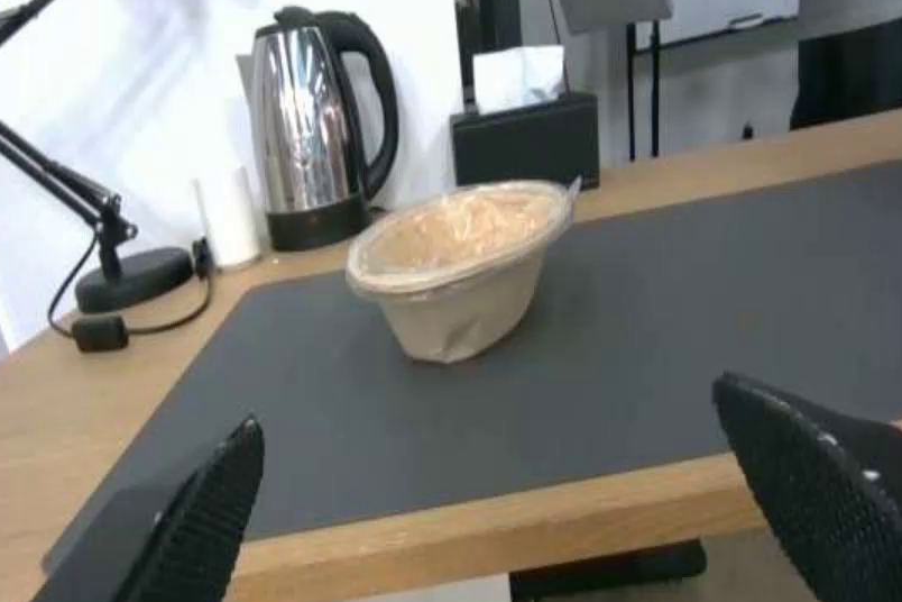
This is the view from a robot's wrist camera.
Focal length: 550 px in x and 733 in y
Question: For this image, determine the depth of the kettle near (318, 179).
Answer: 0.722 m

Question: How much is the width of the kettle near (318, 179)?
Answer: 0.200 m

